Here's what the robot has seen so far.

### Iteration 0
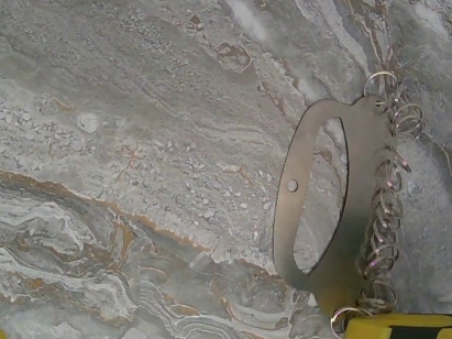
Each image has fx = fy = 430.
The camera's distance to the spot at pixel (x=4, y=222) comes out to 8.0 in.
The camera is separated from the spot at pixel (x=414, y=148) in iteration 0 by 12.5 in.

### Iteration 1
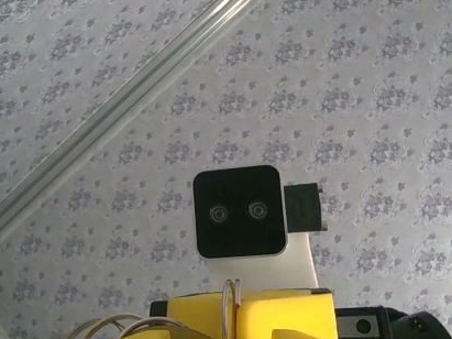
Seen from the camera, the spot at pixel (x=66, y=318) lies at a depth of 30.2 in.
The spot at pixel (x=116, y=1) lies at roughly 23.1 in from the camera.
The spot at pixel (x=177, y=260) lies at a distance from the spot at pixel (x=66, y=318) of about 9.4 in.
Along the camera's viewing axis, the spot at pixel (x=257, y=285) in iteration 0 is 10.2 in out.

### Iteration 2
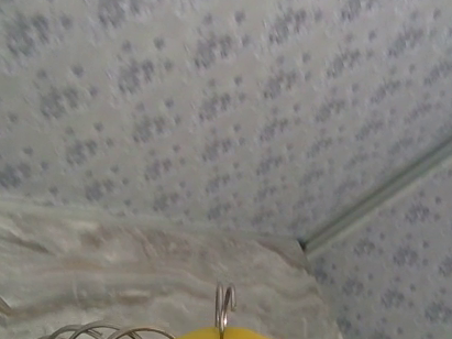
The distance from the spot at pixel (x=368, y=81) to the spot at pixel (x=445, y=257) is 15.6 in.
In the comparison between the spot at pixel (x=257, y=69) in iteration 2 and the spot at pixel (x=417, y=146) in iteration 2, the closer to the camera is the spot at pixel (x=257, y=69) in iteration 2.
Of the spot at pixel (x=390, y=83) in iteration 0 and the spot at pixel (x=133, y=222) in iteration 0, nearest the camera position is the spot at pixel (x=133, y=222) in iteration 0.
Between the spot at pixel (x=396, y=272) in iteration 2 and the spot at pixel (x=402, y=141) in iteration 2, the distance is 10.4 in.
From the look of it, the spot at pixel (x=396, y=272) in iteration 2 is 33.5 in from the camera.
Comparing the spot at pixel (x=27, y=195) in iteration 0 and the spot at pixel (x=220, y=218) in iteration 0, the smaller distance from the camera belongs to the spot at pixel (x=27, y=195) in iteration 0.
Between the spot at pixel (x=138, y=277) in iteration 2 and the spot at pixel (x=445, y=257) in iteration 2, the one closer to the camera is the spot at pixel (x=138, y=277) in iteration 2.
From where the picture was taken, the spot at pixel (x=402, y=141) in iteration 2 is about 30.6 in away.
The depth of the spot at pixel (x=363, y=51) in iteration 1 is 28.6 in.
